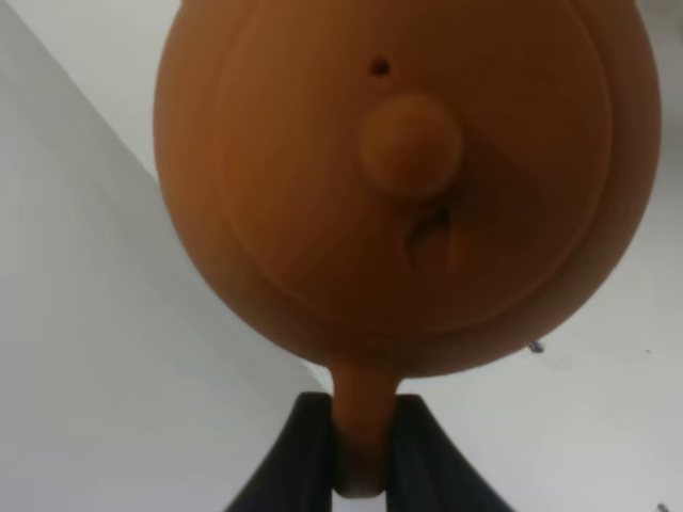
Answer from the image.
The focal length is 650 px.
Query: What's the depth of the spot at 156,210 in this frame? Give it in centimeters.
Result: 47.5 cm
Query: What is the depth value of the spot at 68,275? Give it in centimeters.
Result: 44.0 cm
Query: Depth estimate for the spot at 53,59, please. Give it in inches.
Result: 17.7 in
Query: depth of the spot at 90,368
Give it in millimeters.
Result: 440 mm
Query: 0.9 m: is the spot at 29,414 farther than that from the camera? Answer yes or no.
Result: No
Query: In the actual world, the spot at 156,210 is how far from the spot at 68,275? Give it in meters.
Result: 0.075 m
